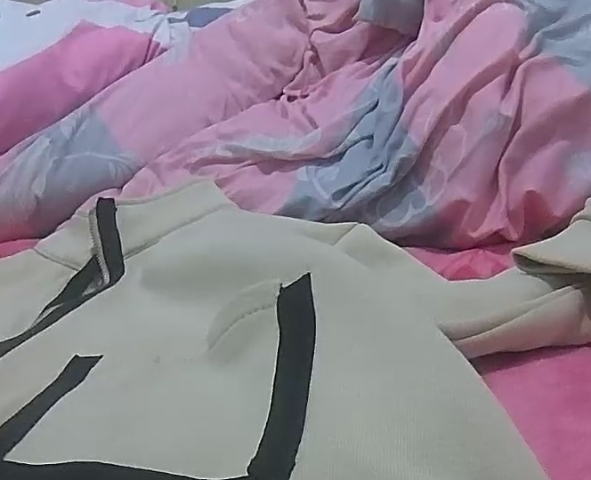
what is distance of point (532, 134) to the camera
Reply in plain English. I'd estimate 51 cm.
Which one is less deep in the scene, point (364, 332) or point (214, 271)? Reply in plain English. Point (364, 332), by the look of it.
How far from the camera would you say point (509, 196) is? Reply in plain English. The depth is 50 cm.
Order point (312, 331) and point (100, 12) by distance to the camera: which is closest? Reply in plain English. Point (312, 331), by the look of it.
